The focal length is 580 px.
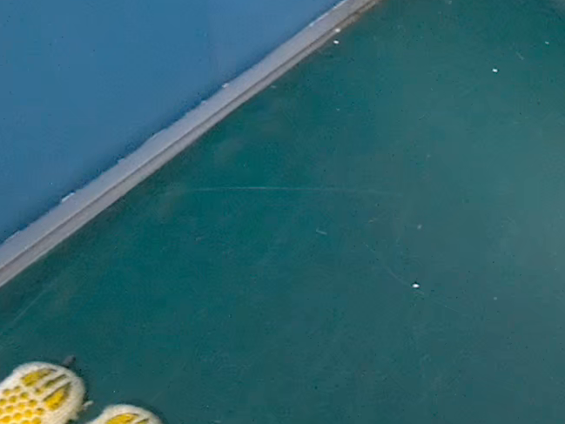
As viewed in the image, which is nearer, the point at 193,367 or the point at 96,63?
the point at 193,367

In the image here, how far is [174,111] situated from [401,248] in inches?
6.08

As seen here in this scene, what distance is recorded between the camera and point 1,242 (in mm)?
344

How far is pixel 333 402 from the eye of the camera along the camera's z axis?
272 millimetres

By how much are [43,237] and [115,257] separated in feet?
0.136

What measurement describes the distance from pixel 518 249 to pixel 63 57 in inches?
9.59

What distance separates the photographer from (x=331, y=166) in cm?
35.7

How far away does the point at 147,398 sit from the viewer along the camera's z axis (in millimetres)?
279

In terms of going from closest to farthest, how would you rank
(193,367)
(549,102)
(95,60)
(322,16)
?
1. (193,367)
2. (95,60)
3. (549,102)
4. (322,16)

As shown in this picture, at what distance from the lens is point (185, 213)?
1.109ft

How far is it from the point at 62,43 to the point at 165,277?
114 mm

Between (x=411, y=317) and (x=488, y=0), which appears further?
(x=488, y=0)

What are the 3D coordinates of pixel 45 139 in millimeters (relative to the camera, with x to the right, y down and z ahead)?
(-107, -27, 355)

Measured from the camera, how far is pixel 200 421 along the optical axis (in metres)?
0.271

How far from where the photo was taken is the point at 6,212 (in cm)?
34.8

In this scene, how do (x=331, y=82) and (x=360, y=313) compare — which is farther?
(x=331, y=82)

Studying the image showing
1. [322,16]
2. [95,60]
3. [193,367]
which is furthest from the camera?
[322,16]

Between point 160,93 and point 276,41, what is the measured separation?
83 millimetres

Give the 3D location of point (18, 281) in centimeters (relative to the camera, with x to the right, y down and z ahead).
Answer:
(-11.3, 3.4, 31.8)

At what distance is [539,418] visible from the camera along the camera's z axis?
0.261 m

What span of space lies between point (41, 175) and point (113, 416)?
5.28 inches

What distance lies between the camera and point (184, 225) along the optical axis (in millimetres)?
334

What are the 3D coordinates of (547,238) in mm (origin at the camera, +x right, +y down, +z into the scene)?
(154, 11, 326)
